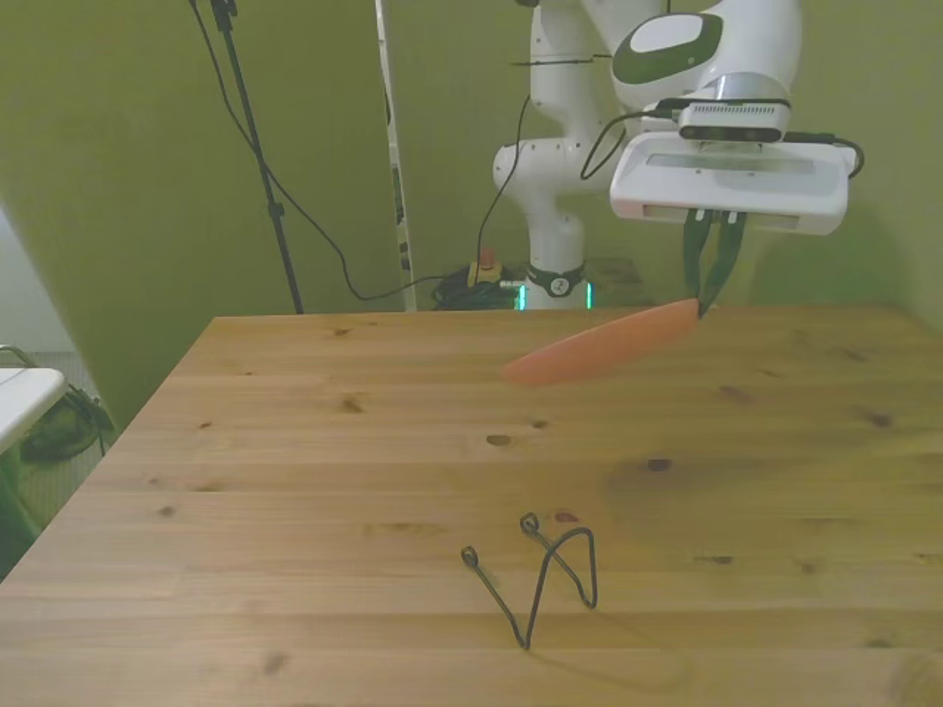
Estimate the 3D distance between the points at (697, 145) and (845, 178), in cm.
12.4
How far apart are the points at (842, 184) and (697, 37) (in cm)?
19.3
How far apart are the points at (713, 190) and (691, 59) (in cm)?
13.7
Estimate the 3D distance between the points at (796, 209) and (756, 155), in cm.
6.6
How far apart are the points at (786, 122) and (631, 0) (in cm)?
30.4
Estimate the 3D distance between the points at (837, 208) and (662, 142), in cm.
16.0
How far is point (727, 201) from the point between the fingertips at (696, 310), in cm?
10.1
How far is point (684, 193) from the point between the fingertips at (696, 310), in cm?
10.9
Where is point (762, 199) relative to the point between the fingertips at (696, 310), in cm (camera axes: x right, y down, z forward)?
5.5, -9.4, -0.3
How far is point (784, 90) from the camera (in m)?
0.507
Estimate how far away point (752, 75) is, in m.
0.504
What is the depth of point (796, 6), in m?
0.532
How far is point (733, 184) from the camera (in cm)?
50.0
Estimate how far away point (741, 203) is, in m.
0.492
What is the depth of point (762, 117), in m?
0.493
